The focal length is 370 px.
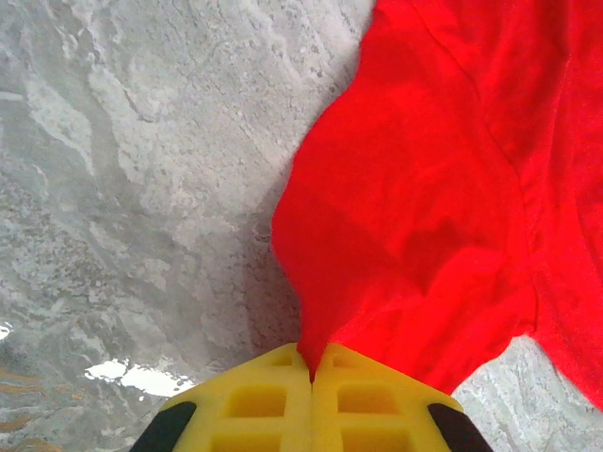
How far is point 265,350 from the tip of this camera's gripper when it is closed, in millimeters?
66

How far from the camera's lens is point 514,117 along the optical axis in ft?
0.648

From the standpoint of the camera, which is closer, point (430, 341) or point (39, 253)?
point (39, 253)

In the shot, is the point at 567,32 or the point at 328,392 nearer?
the point at 328,392

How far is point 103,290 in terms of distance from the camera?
0.416ft

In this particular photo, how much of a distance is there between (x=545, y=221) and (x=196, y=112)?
0.199m

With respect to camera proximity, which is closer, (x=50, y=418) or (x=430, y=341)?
(x=50, y=418)

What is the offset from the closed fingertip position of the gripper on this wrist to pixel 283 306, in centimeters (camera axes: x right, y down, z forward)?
(-1.1, -0.1, 6.4)

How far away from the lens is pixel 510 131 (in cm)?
19.7

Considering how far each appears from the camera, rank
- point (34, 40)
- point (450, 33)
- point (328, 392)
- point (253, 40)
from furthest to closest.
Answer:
point (450, 33), point (253, 40), point (34, 40), point (328, 392)

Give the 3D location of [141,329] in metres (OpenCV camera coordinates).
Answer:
(-0.060, 0.037, 0.133)

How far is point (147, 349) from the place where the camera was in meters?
0.135

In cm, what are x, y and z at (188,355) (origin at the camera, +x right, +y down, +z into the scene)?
(-4.5, 4.9, 14.1)

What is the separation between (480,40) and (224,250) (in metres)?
0.163

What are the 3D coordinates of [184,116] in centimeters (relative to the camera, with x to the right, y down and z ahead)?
(-4.4, -4.0, 13.4)

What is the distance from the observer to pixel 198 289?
0.141 m

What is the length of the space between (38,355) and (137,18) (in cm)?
11.8

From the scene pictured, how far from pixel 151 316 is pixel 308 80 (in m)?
0.112

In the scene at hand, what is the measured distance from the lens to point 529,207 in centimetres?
20.3

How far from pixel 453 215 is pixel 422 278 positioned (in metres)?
0.037

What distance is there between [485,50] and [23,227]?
0.214 m

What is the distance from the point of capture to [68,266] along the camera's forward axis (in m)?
0.122

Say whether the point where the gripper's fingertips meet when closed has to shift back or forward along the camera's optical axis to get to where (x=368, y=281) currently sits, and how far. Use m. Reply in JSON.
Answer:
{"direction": "forward", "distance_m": 0.063}

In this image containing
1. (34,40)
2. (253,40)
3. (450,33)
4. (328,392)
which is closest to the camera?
(328,392)

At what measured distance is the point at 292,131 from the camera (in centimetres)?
15.2

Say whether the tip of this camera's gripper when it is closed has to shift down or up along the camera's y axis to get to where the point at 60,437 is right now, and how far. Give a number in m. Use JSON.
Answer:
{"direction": "down", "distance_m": 0.037}

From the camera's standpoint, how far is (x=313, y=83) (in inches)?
6.06
